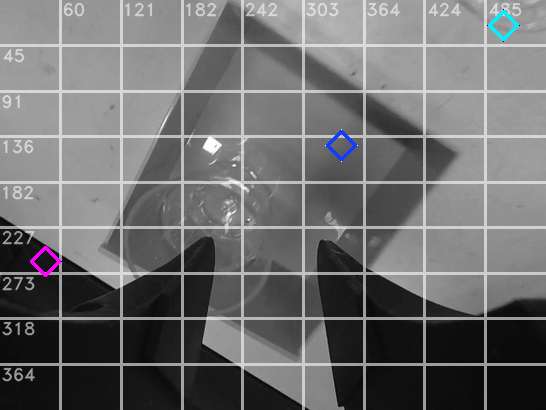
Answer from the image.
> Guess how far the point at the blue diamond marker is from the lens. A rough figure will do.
It's about 25 cm away.
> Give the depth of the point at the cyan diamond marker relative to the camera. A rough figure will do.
Depth: 22 cm.
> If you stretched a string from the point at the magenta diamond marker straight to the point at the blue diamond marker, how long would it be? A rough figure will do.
Approximately 28 cm.
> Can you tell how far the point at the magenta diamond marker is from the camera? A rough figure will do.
I'd say 30 cm.
